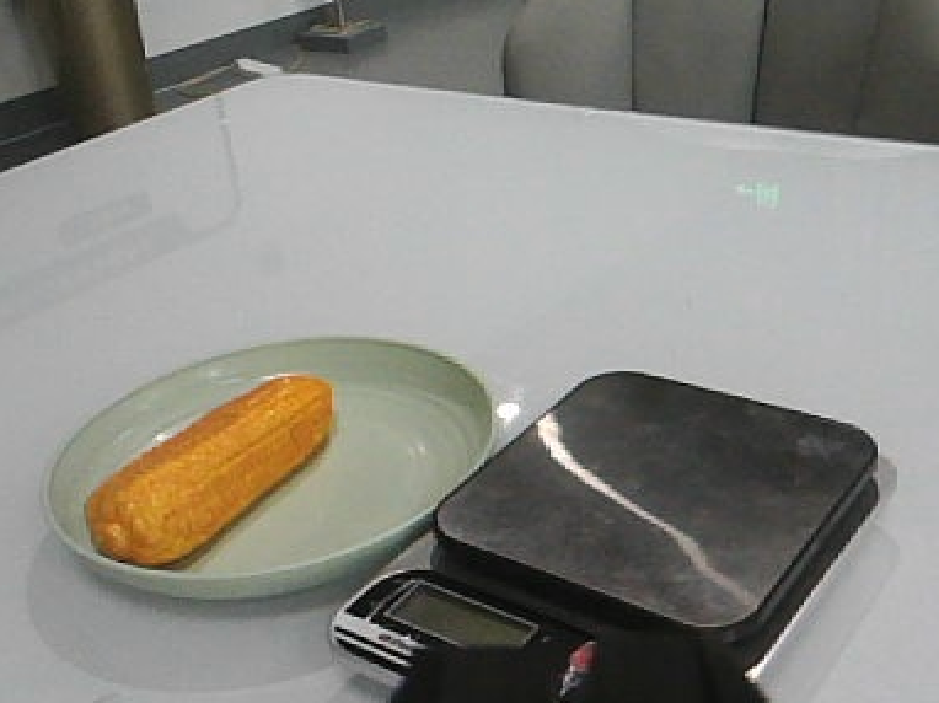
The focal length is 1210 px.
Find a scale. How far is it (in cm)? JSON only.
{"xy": [657, 502], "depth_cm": 45.7}
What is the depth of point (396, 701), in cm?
10.8
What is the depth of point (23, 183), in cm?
98.6
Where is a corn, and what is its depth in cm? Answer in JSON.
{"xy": [188, 487], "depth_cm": 49.3}
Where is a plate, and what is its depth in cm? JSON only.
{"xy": [411, 414], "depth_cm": 58.8}
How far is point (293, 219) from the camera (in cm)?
86.4
